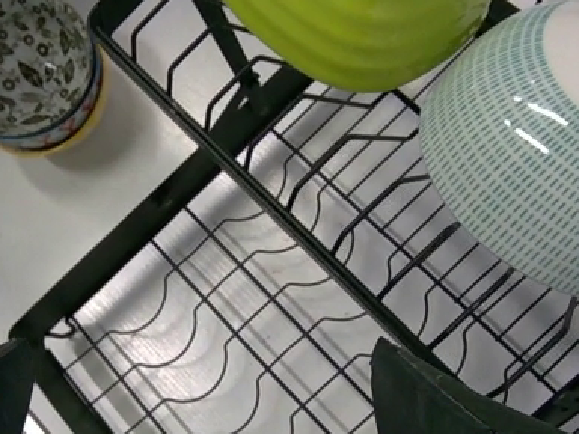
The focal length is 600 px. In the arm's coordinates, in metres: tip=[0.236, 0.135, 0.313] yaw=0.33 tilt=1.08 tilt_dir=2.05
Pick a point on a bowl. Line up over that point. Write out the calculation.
Bowl: pixel (21, 59)
Where the gripper would land: (326, 377)
Error right in the image: about -0.242 m
Error up in the image: about 0.265 m
Image right, in the arm's axes = (cos(yaw), sin(yaw)) = (cos(0.33), sin(0.33)) = (0.946, 0.324)
Image up, in the arm's axes = (-sin(yaw), cos(yaw)) = (-0.324, 0.946)
Move = error right * image right + error up * image up = -0.242 * (0.946, 0.324) + 0.265 * (-0.324, 0.946) = (-0.315, 0.172) m
New position = tip + move = (0.236, 0.135) + (-0.315, 0.172) = (-0.079, 0.307) m
Length of the move = sqrt((-0.315)^2 + 0.172^2) = 0.359 m
Already lined up (within 0.02 m)? 0.359 >= 0.02, so no
